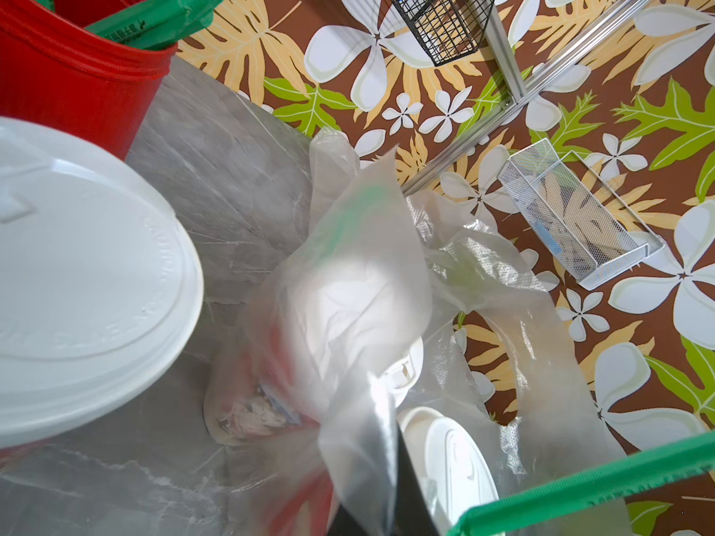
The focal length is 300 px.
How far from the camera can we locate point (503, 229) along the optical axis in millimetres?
716

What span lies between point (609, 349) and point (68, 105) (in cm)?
77.9

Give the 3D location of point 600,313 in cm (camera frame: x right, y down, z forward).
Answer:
(47.9, 8.4, 56.0)

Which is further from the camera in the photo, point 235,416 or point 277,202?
point 277,202

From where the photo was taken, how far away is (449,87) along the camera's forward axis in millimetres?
667

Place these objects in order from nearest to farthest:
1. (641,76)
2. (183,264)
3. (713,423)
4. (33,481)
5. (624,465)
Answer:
1. (624,465)
2. (183,264)
3. (33,481)
4. (713,423)
5. (641,76)

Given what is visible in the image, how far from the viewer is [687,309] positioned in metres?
0.48

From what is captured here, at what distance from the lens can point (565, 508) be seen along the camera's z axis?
3.18 inches

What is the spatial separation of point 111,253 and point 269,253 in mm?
307

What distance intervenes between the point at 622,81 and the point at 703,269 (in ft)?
1.29

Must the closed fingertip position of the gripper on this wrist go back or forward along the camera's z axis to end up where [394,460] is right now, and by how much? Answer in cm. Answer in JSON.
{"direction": "back", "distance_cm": 2.1}

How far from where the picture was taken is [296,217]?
47.9 cm

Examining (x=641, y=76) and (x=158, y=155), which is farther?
(x=641, y=76)

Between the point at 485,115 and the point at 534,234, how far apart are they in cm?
32.5

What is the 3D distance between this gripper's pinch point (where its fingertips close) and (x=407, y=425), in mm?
90

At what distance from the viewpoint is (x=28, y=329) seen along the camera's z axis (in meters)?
0.08

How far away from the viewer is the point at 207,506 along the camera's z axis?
0.23 meters

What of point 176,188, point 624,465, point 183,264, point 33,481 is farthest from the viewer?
point 176,188

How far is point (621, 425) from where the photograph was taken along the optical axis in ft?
1.70

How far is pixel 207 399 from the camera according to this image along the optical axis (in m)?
0.26

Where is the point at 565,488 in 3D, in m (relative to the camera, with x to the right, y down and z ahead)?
(0.058, 0.058, 0.081)

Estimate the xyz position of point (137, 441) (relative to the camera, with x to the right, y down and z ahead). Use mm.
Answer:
(-153, 114, 224)

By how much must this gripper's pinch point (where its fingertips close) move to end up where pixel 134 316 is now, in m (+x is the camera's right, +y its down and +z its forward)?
(-0.073, -0.036, -0.001)

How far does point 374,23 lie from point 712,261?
68.9cm

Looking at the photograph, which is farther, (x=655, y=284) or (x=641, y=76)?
(x=641, y=76)

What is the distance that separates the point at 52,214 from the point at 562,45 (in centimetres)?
91.3

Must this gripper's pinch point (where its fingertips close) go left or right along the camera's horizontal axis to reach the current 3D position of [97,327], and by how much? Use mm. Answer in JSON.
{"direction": "left", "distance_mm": 77}
